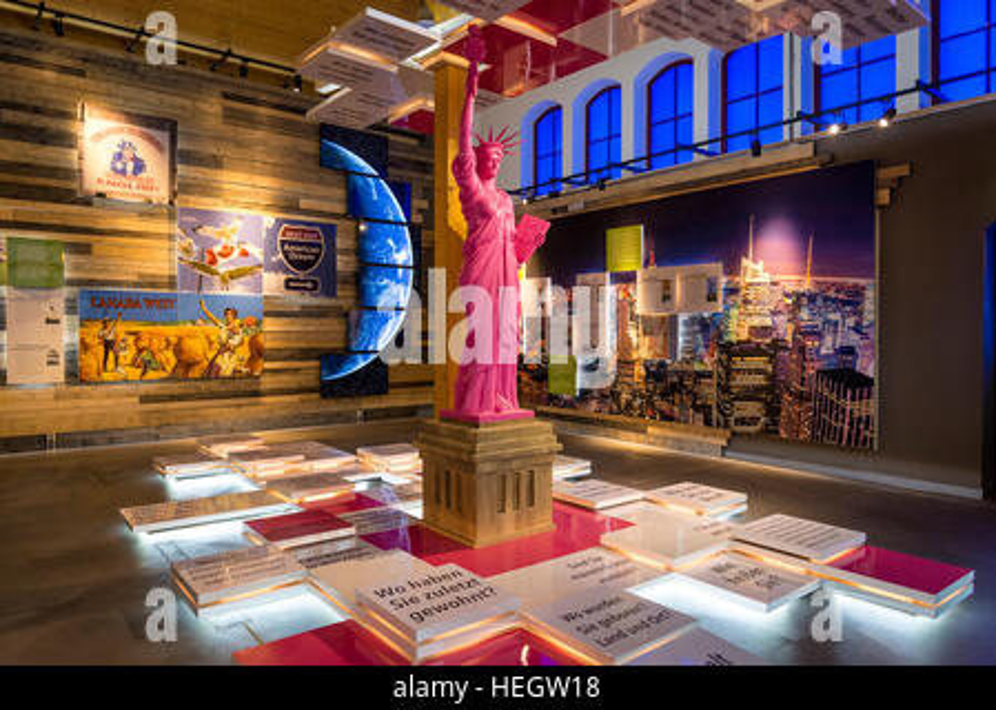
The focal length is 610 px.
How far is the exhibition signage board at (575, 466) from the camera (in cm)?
511.9
